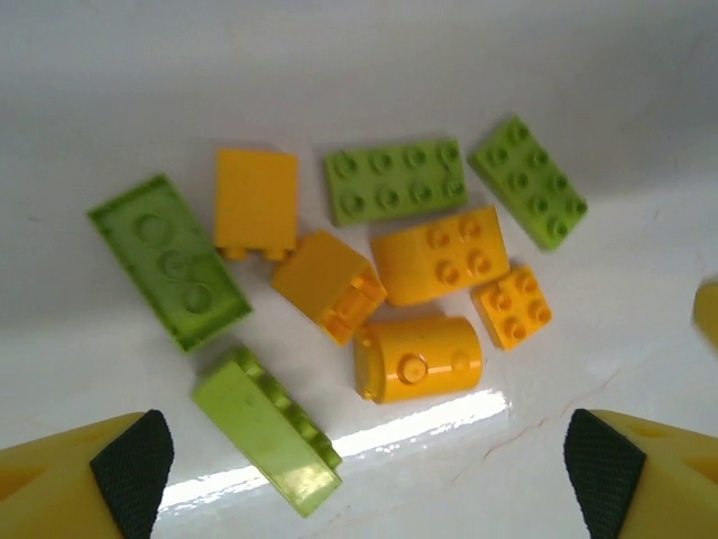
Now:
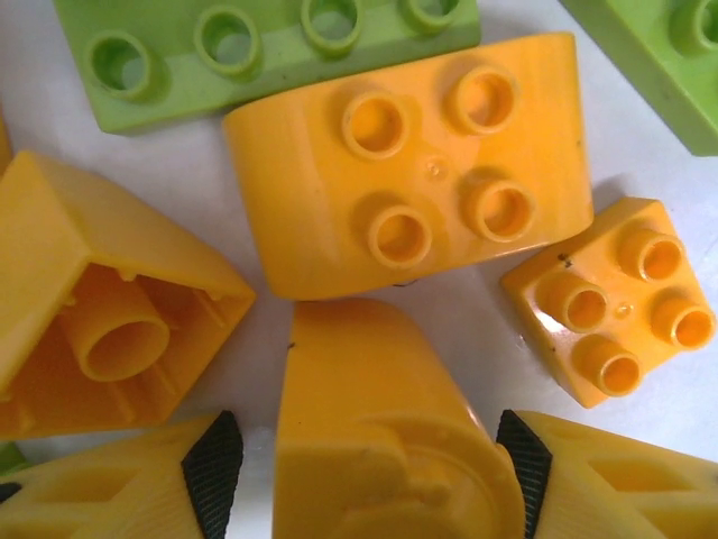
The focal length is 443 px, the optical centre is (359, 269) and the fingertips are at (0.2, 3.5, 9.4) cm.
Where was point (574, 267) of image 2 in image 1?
[501, 287]
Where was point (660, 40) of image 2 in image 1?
[524, 209]
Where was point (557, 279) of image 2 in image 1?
[495, 292]
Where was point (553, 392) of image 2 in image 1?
[489, 345]
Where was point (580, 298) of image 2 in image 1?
[503, 300]
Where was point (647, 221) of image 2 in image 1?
[526, 273]
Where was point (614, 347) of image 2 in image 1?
[516, 322]
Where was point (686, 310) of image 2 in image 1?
[541, 308]
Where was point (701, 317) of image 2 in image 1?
[547, 311]
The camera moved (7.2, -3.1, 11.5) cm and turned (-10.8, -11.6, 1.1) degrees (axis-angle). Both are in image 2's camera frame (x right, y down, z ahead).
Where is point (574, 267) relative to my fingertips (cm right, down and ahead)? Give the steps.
Match in image 1: (501, 287)
Lens distortion: small
Corrected for the turn = (501, 287) rotated by (10.8, 11.6, -1.1) degrees = (610, 196)
Parallax in y = 196 − 267 = -71 px
Pixels from centre = 196 − 269 = -73 px
Depth = (focal length × move down − pixels from centre × move ahead) / parallax = (443 × (-3.1) − (-73) × 11.5) / (-71) = (-1373.3 − (-839.5)) / (-71) = -533.8 / (-71) = 7.5 cm
Right of the camera = (x − centre x) × depth / focal length = (574 − 359) × 7.5 / 443 = 3.6 cm
Down from the camera = (y − centre y) × depth / focal length = (267 − 269) × 7.5 / 443 = 0.0 cm
From the fingertips = (right, down, depth) − fingertips = (3.6, 0.0, 7.5) − (0.2, 3.5, 9.4) = (3.4, -3.5, -1.9) cm
Between the fingers? no
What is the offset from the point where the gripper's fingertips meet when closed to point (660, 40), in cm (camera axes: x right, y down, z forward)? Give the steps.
Match in image 1: (524, 209)
Lens distortion: small
Corrected for the turn = (524, 209) rotated by (10.8, 11.6, -1.1) degrees = (646, 104)
Parallax in y = 104 − 40 = 64 px
Pixels from centre = 104 − 269 = -165 px
Depth = (focal length × move down − pixels from centre × move ahead) / parallax = (443 × (-3.1) − (-165) × 11.5) / 64 = (-1373.3 − (-1897.5)) / 64 = 524.2 / 64 = 8.2 cm
Right of the camera = (x − centre x) × depth / focal length = (660 − 359) × 8.2 / 443 = 5.6 cm
Down from the camera = (y − centre y) × depth / focal length = (40 − 269) × 8.2 / 443 = -4.2 cm
From the fingertips = (right, down, depth) − fingertips = (5.6, -4.2, 8.2) − (0.2, 3.5, 9.4) = (5.4, -7.7, -1.2) cm
Between the fingers? no
